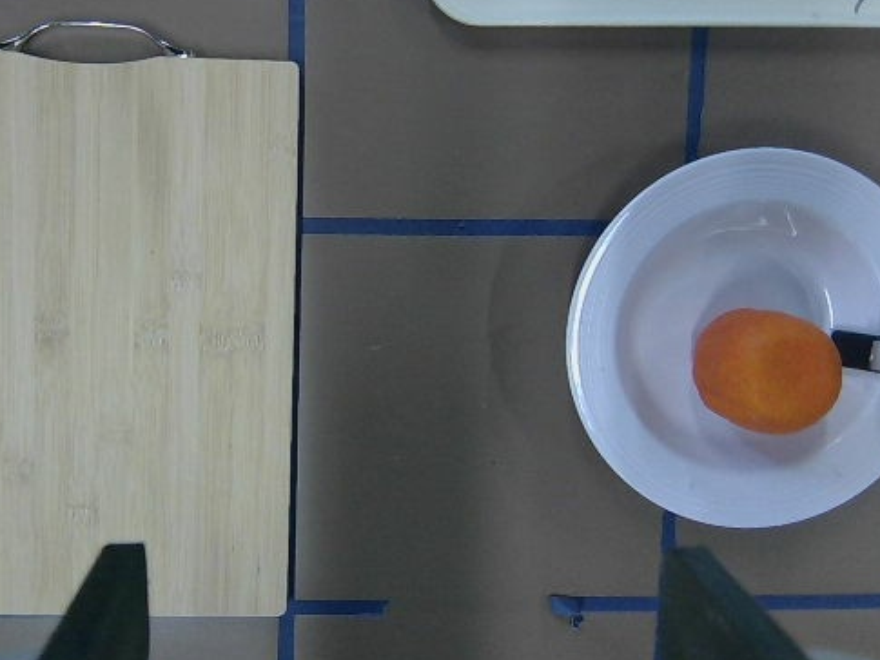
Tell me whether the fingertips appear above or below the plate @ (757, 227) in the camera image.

Below

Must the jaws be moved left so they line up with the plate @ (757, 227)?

No

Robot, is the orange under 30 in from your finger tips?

Yes

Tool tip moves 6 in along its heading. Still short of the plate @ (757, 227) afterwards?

Yes

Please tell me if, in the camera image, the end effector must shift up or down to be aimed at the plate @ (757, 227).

up

